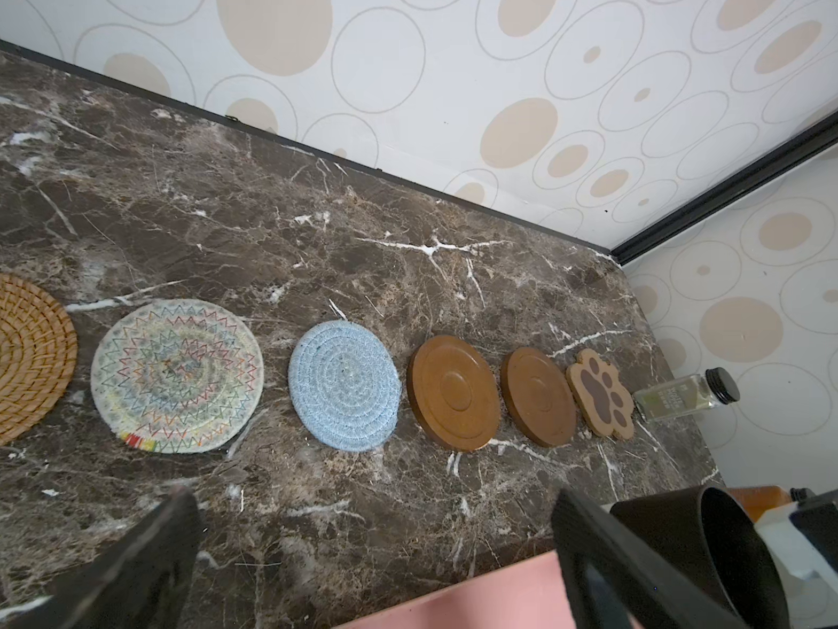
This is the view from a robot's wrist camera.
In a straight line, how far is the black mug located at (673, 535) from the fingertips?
28.2 cm
